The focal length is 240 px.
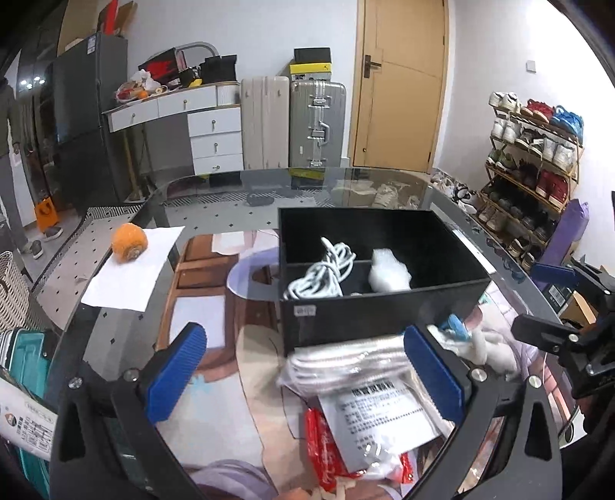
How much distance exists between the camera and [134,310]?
0.648ft

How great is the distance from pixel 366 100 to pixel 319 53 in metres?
0.647

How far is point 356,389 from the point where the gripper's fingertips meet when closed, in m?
0.061

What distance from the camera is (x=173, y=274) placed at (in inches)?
9.52

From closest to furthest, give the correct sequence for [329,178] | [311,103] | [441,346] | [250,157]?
[441,346]
[329,178]
[311,103]
[250,157]

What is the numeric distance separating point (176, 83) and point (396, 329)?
6.005 ft

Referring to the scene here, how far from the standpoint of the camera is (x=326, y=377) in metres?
0.123

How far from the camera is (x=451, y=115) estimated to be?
154.2 cm

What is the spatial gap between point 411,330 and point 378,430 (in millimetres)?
64

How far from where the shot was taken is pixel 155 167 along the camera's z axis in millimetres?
1559

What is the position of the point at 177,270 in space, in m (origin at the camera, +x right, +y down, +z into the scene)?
(-0.146, 0.017, 0.244)

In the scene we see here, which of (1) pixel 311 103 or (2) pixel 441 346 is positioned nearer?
(2) pixel 441 346

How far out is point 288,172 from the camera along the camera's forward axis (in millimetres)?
512

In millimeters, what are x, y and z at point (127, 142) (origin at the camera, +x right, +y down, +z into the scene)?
(-1227, -787, 1152)

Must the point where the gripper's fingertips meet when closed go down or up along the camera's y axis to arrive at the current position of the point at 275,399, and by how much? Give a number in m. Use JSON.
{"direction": "down", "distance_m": 0.067}

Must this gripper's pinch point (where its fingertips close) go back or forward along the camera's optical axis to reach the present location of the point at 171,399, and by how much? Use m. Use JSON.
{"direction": "back", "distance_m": 0.066}

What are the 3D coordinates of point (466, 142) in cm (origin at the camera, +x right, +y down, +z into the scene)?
(134.6, -94.0, 144.7)

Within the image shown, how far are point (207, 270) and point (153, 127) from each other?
1.826 meters

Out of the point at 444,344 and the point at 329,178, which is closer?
the point at 444,344

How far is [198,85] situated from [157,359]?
1494 millimetres

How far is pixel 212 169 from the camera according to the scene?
4.503 feet

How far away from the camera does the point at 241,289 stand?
0.744 ft

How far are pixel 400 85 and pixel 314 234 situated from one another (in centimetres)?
201.3

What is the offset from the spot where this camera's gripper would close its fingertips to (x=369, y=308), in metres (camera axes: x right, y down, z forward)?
(0.040, -0.003, 0.009)

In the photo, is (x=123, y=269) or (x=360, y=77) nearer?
(x=123, y=269)

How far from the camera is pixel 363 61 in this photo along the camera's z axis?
1331 millimetres

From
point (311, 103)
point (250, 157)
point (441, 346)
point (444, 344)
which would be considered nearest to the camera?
point (441, 346)
